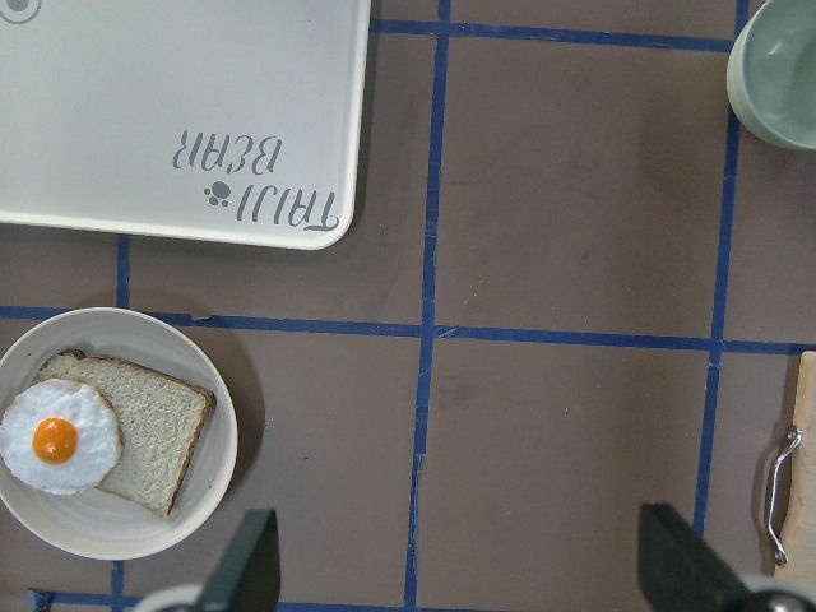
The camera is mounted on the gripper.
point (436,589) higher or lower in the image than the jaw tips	Lower
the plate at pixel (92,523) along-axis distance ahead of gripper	305 mm
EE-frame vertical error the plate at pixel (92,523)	Down: 146 mm
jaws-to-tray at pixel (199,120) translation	Left: 179 mm / up: 175 mm / forward: 321 mm
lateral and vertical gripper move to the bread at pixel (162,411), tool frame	Left: 206 mm / down: 51 mm
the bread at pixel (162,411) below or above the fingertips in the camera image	Above
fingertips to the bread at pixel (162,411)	365 mm
